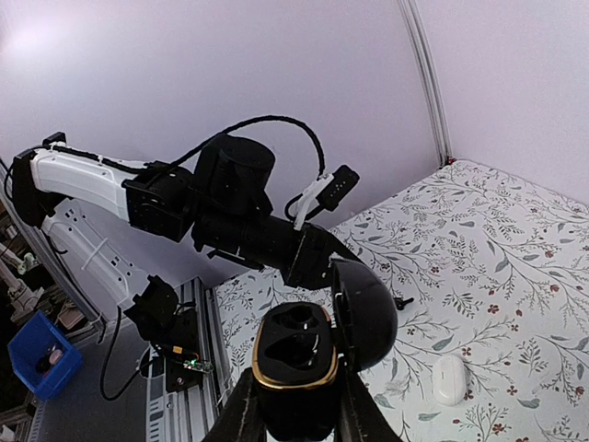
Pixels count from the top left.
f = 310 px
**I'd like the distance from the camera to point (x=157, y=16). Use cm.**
48.7cm

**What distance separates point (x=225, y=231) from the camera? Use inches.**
12.7in

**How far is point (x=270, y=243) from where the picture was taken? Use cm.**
33.2cm

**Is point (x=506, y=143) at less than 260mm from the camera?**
nope

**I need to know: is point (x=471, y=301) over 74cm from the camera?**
nope

